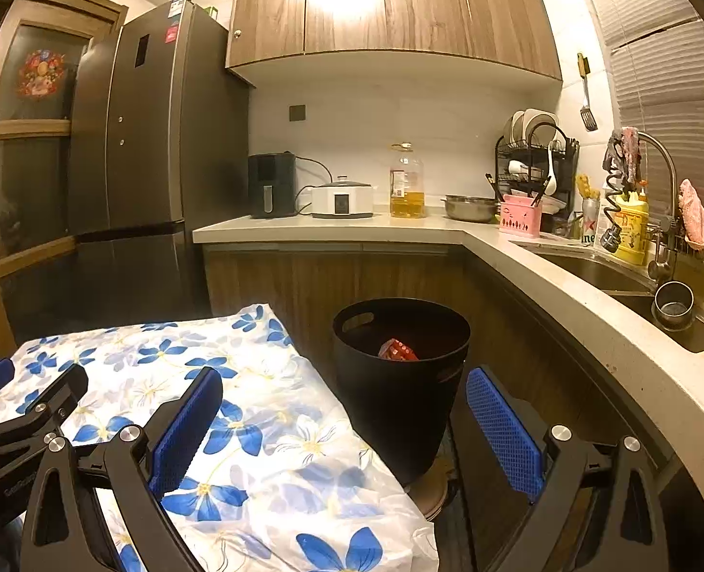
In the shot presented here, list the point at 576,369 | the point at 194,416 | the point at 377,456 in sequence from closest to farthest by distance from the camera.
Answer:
the point at 194,416, the point at 377,456, the point at 576,369

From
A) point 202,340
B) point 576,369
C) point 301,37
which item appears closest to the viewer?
point 576,369

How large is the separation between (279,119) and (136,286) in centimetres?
109.9

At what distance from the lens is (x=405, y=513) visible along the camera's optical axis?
0.761 ft

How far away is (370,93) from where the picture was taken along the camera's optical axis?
1.312 m

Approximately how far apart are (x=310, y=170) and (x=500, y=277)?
1.135 metres

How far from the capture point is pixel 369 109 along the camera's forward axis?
4.406 ft

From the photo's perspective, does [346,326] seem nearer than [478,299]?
Yes

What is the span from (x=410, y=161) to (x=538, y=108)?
838mm

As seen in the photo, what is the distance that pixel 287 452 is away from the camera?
304 millimetres

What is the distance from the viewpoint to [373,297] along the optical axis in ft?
3.476

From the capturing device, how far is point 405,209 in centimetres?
127.5

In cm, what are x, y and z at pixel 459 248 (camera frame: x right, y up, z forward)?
(37.1, 12.8, 97.9)

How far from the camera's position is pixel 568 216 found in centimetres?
100.0

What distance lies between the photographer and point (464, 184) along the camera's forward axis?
1425mm

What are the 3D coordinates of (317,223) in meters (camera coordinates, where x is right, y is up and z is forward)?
(-0.125, 0.225, 1.058)

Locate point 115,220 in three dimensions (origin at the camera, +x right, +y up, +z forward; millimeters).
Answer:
(-950, 267, 901)

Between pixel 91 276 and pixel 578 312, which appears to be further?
pixel 91 276

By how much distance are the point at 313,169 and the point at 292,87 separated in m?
0.500

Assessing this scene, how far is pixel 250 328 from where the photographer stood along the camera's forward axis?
2.080 ft

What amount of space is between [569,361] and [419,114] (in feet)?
4.560

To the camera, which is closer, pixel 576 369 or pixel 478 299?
pixel 576 369

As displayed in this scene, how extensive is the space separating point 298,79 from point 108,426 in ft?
5.332
